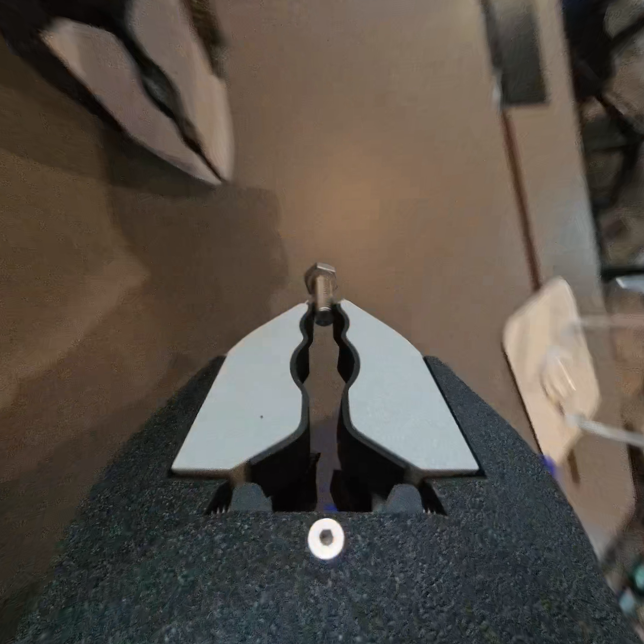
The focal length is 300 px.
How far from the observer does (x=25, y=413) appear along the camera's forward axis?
173 mm

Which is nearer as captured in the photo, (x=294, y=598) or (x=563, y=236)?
(x=294, y=598)

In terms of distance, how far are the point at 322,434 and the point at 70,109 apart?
0.279m

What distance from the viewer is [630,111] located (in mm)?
2094

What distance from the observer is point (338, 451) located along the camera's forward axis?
26.1 centimetres

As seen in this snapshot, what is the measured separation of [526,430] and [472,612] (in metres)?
0.439

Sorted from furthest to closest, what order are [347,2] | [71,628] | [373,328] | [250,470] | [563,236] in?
[563,236], [347,2], [373,328], [250,470], [71,628]

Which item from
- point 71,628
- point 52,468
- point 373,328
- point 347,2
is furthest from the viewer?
point 347,2

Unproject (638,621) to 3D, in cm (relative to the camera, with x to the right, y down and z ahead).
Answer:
(234.1, 222.0, 208.7)

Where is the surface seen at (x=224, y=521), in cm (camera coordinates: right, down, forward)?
(-1.6, 3.4, 4.9)

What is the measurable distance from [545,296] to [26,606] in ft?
1.832

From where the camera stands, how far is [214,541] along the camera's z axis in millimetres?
47

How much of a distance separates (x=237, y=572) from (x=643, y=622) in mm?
3924

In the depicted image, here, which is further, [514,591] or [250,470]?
[250,470]

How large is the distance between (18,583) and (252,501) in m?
0.228

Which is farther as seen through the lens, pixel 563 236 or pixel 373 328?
pixel 563 236

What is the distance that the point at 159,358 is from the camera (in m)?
0.203

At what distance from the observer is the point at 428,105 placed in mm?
313

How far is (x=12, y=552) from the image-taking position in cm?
16.8

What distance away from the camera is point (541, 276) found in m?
0.400

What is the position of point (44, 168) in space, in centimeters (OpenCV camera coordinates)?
(-16.1, -8.8, 18.0)

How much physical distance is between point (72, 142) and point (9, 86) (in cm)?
3.5

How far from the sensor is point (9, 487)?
0.168 meters
